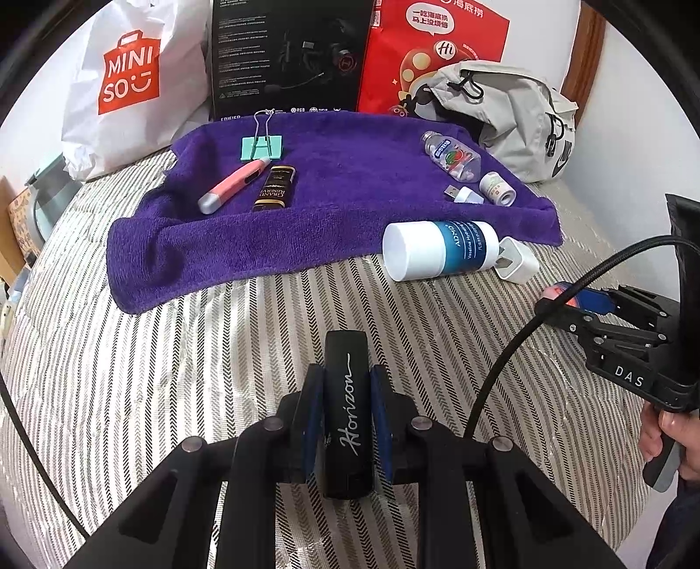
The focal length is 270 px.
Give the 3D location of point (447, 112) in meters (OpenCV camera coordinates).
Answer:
(0.159, -0.301, 0.321)

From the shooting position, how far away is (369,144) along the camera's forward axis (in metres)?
0.278

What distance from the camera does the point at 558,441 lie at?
11.1cm

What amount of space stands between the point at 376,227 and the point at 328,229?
0.098ft

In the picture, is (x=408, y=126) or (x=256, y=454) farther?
(x=408, y=126)

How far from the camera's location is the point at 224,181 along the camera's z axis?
0.615 ft

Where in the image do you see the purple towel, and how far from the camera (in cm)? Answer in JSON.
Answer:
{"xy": [333, 210], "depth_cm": 14.3}

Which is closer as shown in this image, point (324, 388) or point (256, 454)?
point (256, 454)

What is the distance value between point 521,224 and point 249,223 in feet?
0.711

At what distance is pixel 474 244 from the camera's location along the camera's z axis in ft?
0.501

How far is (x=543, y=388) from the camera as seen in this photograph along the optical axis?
0.131m

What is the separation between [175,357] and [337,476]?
0.101 meters

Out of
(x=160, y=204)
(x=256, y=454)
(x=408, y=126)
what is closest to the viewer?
(x=256, y=454)

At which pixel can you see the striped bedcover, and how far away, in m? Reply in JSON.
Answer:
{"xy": [219, 372], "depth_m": 0.121}

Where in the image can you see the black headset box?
(291,57)

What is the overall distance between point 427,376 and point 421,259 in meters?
0.064

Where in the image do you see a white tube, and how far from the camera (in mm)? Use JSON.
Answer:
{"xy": [438, 254], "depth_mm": 147}

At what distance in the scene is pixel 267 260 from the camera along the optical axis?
15.0cm

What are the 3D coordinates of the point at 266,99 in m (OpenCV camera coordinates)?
(-0.111, -0.283, 0.281)

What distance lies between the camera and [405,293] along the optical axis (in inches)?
6.36

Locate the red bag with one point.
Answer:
[433,48]

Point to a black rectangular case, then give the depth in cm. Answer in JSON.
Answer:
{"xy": [348, 412], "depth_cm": 10.7}

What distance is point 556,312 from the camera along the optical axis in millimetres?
148
